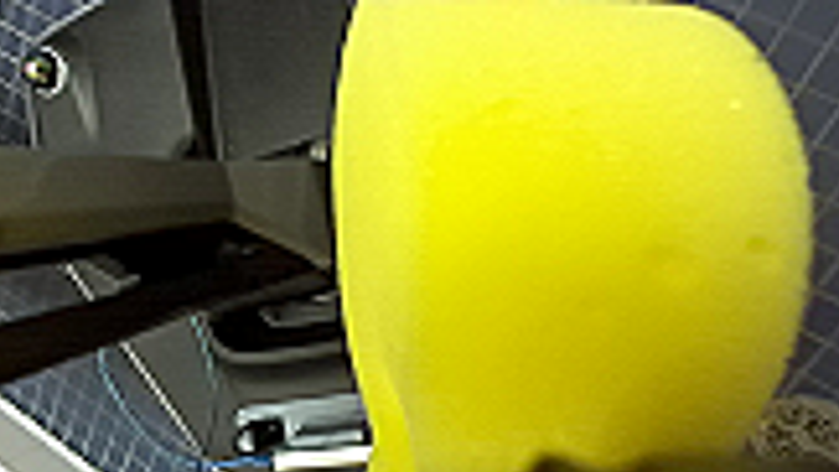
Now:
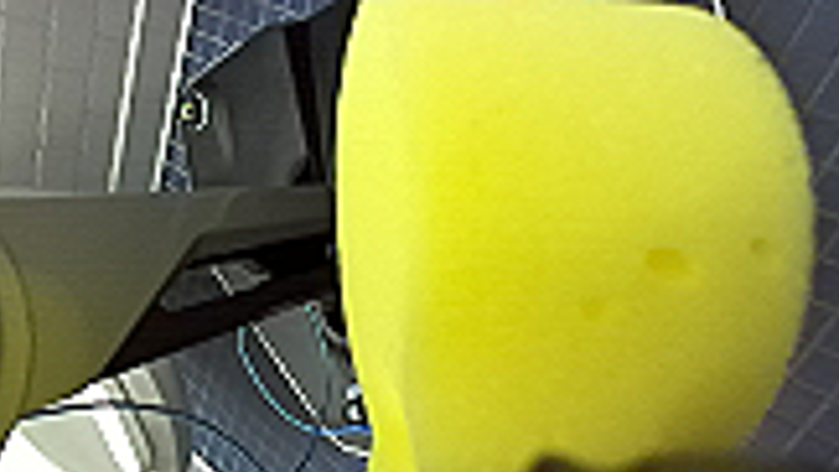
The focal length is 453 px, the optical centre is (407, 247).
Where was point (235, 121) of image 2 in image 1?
[101, 89]
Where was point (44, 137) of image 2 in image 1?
out of view
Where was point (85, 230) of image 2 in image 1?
out of view
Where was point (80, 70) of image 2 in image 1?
out of view
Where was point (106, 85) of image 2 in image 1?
out of view
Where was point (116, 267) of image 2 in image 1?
out of view
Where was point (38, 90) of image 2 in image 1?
out of view
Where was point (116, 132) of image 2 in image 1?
out of view
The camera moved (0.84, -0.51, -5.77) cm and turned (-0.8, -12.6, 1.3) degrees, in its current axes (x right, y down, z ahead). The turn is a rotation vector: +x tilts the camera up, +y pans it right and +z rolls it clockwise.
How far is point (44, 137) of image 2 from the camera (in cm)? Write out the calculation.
Match in image 1: out of view, so can't triangulate
Depth by eye ≈ 100.9 cm
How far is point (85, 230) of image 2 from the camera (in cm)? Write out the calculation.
Match in image 1: out of view, so can't triangulate
Depth by eye ≈ 17.7 cm
